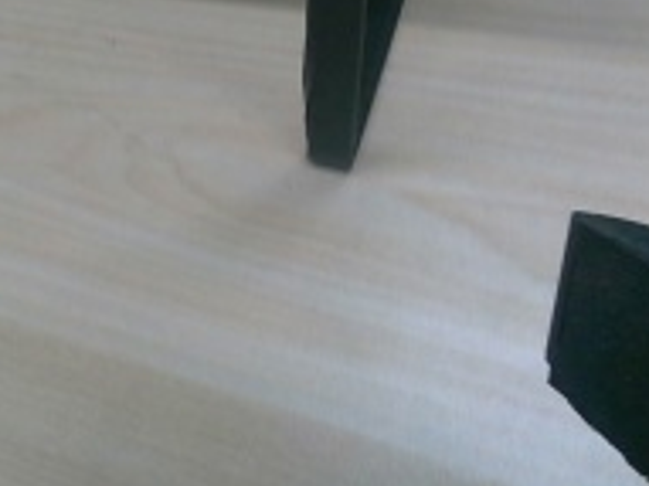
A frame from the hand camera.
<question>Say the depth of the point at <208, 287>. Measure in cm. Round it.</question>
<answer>17</answer>
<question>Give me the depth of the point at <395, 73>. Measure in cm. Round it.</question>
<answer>22</answer>
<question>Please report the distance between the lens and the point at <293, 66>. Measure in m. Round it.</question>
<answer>0.22</answer>
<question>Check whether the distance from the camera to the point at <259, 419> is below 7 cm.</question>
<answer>No.</answer>
